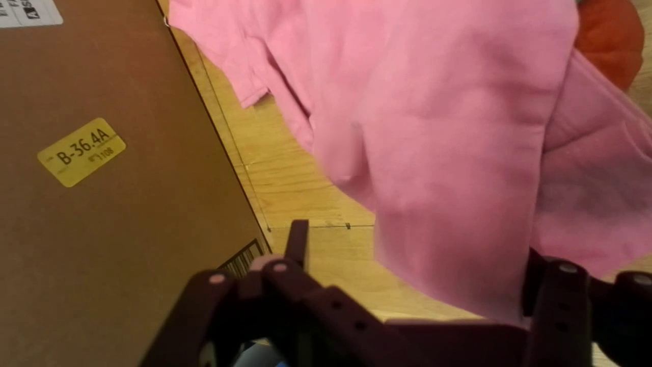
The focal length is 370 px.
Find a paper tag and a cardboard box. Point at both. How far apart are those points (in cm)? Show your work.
Paper tag: pixel (82, 152), depth: about 23.8 cm
Cardboard box: pixel (109, 238), depth: about 24.3 cm
Difference in the image plane: about 5.8 cm
Depth difference = 24.3 - 23.8 = 0.5 cm
Total distance = sqrt(difference in the image plane^2 + depth difference^2) = sqrt(5.8^2 + 0.5^2) = 5.8 cm
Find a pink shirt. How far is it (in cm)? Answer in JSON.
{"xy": [456, 118], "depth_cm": 13.3}
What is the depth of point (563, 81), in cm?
11.7
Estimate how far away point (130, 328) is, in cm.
24.7
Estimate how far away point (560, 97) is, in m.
0.121
